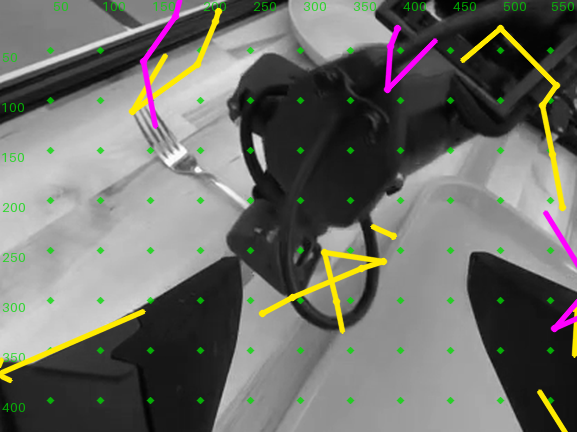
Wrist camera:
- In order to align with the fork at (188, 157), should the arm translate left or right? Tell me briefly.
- Hmm, left.
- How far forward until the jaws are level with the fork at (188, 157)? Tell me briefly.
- 11.3 inches forward.
